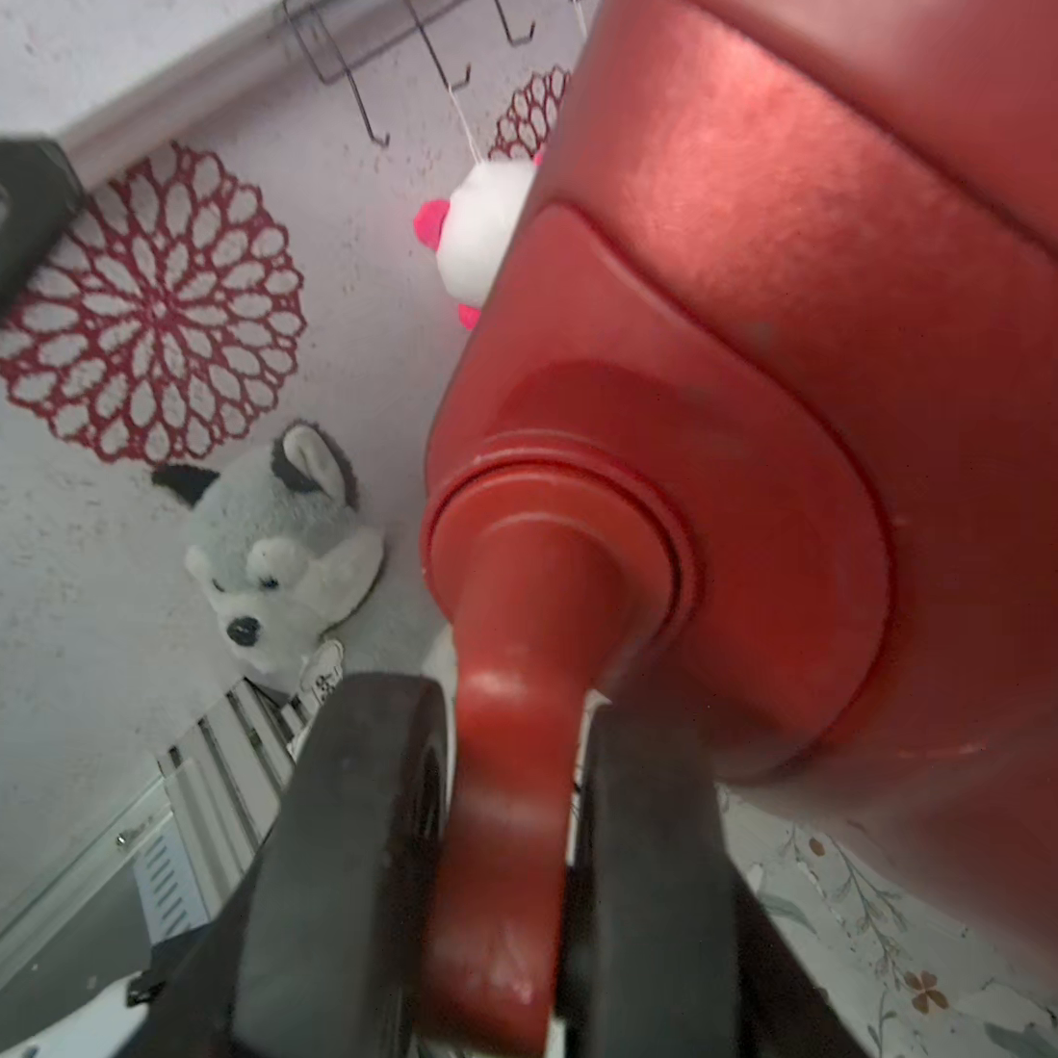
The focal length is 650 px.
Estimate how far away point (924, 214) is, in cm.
6.4
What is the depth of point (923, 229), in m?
0.064
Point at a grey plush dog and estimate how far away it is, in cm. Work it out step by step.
Location: (295, 570)
Edge pixels: (215, 617), (386, 547)
Span in pixels = sqrt((386 - 215)^2 + (617 - 547)^2) = 185 px
True span ≈ 10.2 cm
Depth = focal length * true span / span in pixels = 650 * 10.2 / 185 = 35.8 cm
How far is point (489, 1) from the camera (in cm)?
47.9
